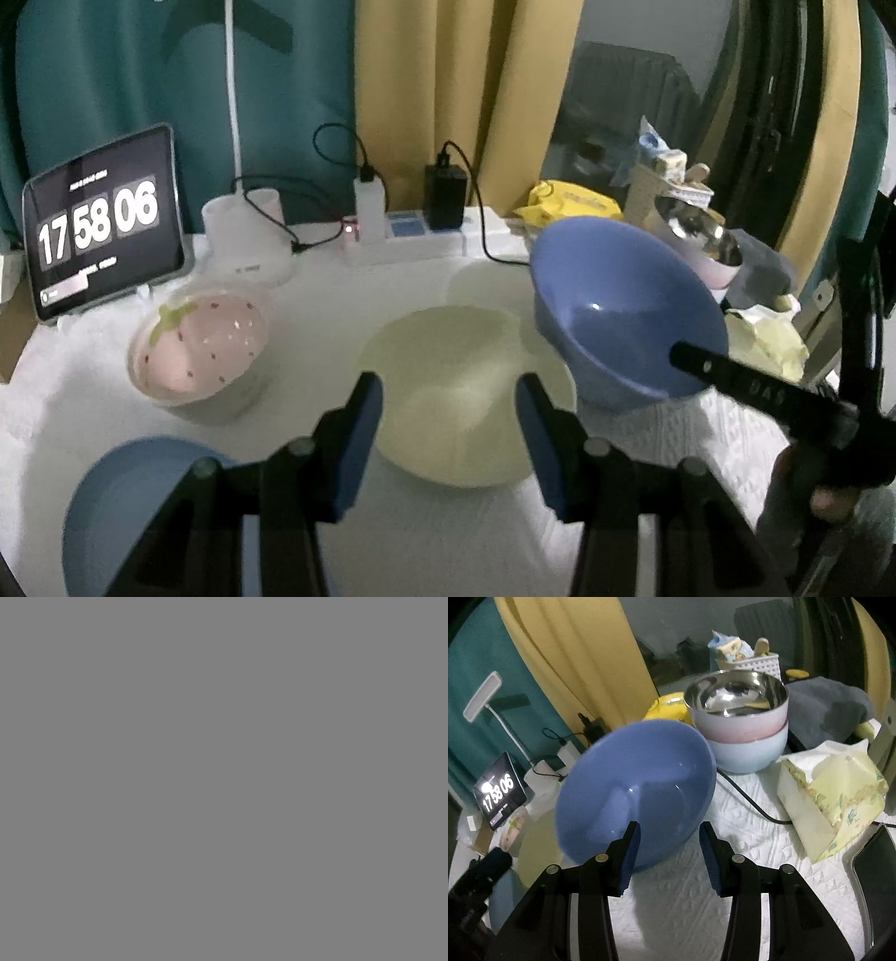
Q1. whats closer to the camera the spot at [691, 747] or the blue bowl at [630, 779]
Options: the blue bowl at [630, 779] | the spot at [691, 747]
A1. the spot at [691, 747]

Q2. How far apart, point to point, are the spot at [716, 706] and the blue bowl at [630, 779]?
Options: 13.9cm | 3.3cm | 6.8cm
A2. 13.9cm

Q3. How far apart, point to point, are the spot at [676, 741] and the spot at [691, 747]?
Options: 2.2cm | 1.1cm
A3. 2.2cm

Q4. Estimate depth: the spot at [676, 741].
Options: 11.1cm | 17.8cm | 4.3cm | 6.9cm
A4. 17.8cm

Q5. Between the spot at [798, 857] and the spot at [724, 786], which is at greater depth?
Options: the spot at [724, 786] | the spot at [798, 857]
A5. the spot at [724, 786]

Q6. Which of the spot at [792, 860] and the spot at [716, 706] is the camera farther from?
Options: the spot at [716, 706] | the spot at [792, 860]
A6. the spot at [716, 706]

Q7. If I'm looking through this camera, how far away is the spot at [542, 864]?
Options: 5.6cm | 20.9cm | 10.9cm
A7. 20.9cm

